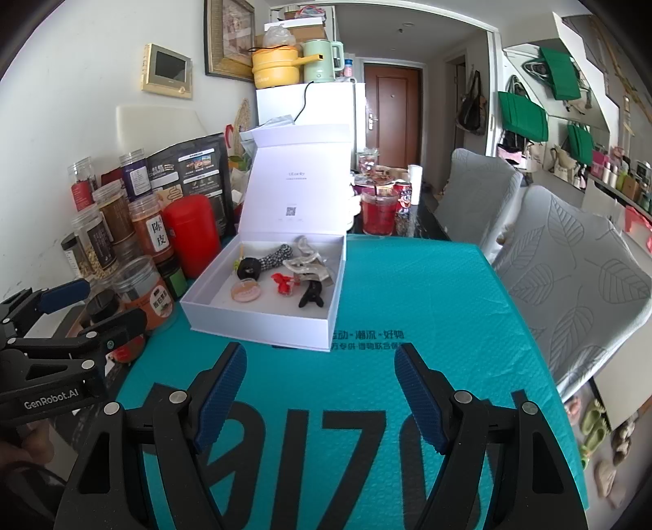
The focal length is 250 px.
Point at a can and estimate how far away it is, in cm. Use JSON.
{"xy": [404, 188], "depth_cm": 67.2}
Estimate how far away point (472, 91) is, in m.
1.467
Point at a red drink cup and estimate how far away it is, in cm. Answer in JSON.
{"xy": [379, 201], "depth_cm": 52.4}
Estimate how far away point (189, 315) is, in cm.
34.0
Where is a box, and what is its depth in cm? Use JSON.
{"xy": [300, 181], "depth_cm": 49.5}
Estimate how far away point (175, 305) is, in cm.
38.0
